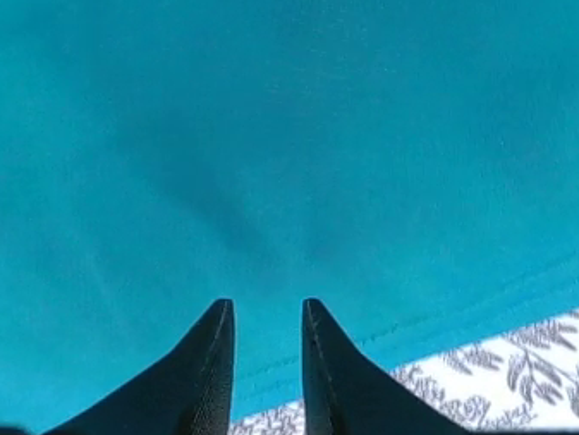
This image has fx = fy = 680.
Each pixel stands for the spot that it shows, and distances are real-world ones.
**Question:** I'd like to know the distance between the spot at (332, 14) and the spot at (246, 191).
**Answer:** 4.6 centimeters

**Question:** Between the spot at (578, 181) and the spot at (332, 14), which is further from where the shot was taken?
**Answer:** the spot at (578, 181)

**Question:** I'm trying to figure out if the spot at (483, 14) or the spot at (26, 150) is closer to the camera. Which?
**Answer:** the spot at (483, 14)

